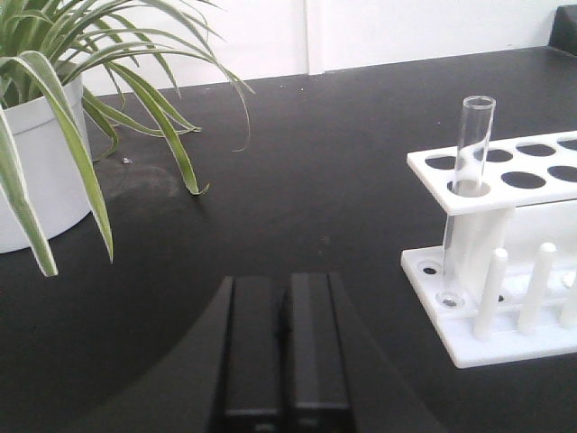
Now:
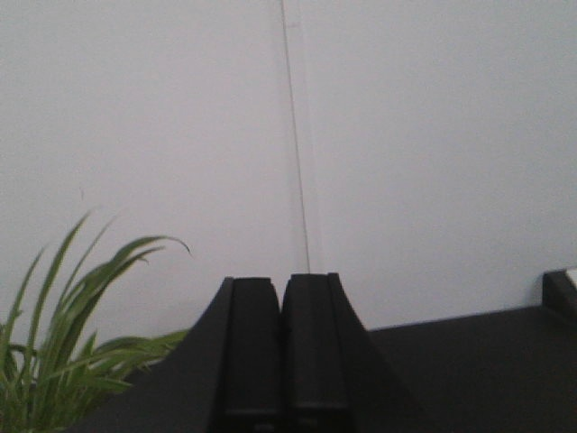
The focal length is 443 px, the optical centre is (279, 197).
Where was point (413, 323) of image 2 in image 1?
[411, 61]
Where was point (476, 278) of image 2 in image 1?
[485, 10]
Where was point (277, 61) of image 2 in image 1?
out of view
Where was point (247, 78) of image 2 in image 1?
out of view
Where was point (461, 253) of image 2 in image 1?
out of view
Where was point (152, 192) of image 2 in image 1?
out of view
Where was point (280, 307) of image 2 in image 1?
on the gripper
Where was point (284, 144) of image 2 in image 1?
out of view
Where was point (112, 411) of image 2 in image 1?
on the gripper
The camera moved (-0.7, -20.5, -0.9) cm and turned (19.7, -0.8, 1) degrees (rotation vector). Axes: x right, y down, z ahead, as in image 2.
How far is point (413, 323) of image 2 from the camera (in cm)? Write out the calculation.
In image 1: (411, 61)
Lens distortion: small
With the camera's turn undone = (411, 61) rotated by (-19.7, 0.8, -1) degrees = (411, 215)
Parallax in y = 215 - 323 = -108 px
Pixels from centre = 215 - 197 = 18 px
Depth = (focal length · move down - pixels from centre · move ahead) / parallax = (443 · (-20.5) - 18 · (-0.9)) / (-108) = (-9081.5 - (-16.2)) / (-108) = -9065.3 / (-108) = 83.9 cm
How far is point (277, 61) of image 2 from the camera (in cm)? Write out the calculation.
In image 1: out of view, so can't triangulate
Depth ≈ 74.0 cm
